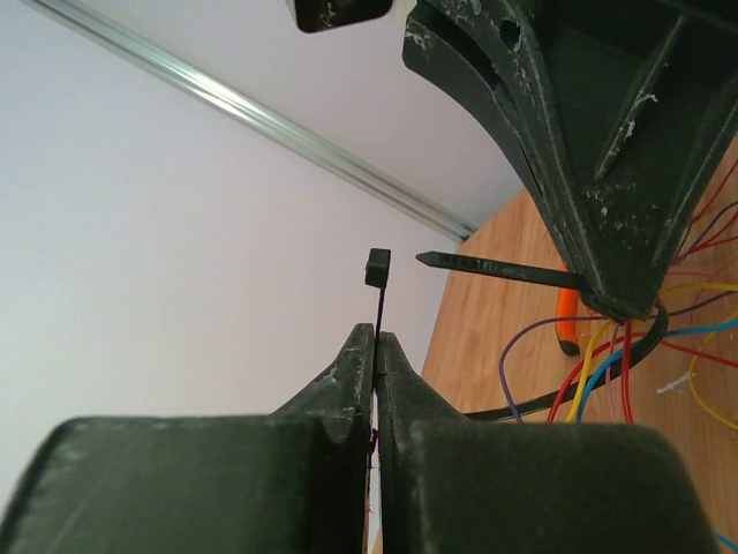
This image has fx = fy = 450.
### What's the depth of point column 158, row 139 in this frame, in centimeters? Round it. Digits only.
72

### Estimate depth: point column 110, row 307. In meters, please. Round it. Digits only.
0.58

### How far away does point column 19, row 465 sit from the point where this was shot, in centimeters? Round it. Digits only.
48

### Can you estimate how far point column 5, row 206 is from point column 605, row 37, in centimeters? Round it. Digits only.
72

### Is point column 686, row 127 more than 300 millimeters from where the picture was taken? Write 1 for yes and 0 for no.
0

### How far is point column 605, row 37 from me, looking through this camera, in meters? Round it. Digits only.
0.12

